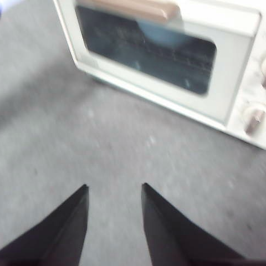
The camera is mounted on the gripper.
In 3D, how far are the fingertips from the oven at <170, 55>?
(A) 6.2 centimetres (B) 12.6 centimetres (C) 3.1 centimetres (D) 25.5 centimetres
D
